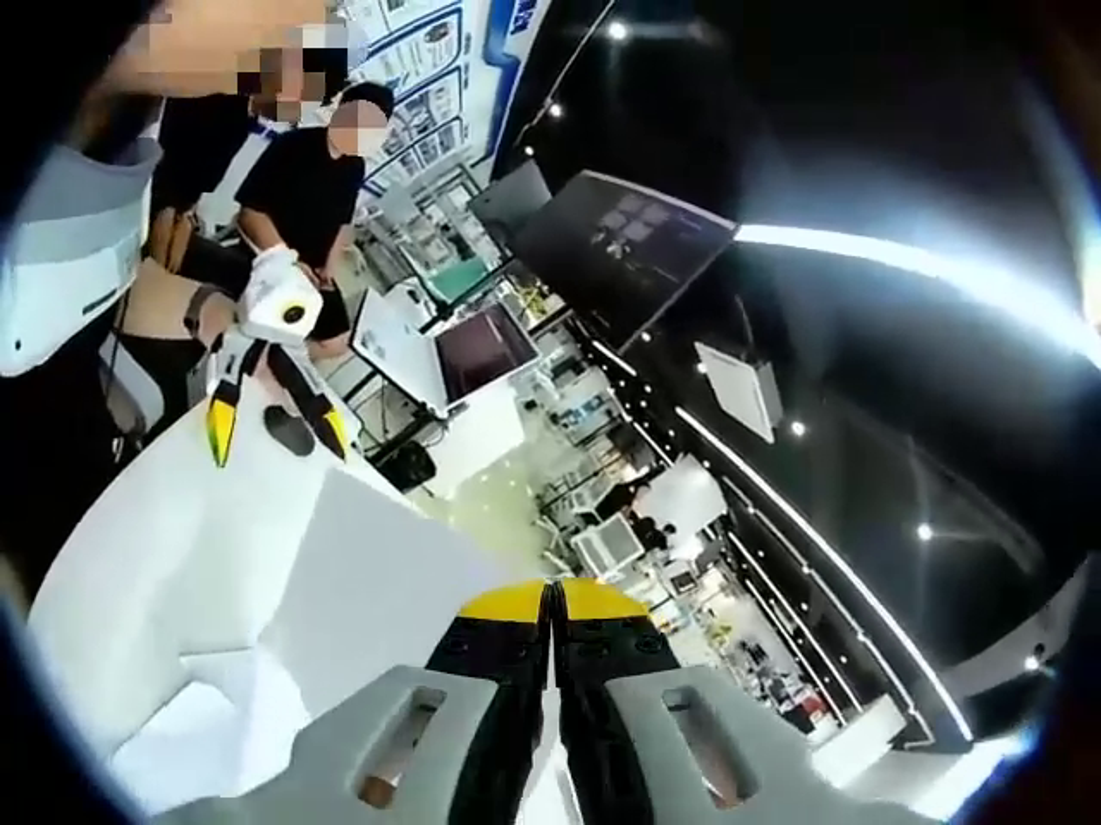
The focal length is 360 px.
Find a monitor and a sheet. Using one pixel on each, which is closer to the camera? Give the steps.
Monitor: pixel (482, 344), depth ≈ 85.4 cm
Sheet: pixel (362, 568), depth ≈ 45.0 cm
Depths: 45.0 < 85.4
Answer: sheet
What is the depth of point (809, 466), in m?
3.03
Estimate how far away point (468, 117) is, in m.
2.60
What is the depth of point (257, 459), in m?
0.38
